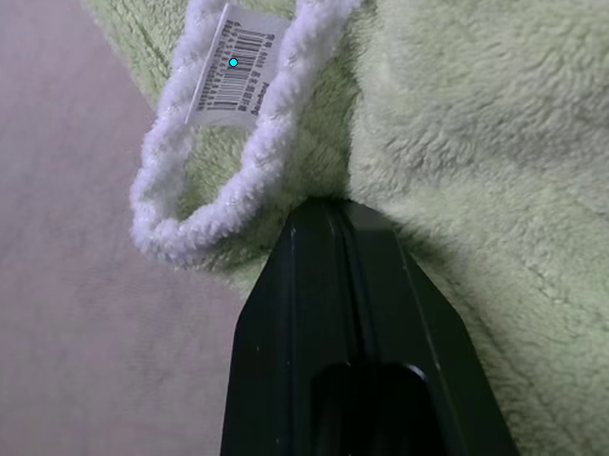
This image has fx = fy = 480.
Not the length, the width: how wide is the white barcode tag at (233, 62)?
12 millimetres
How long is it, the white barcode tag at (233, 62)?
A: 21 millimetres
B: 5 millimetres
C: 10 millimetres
A
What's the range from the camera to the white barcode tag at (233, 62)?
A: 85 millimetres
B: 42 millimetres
A
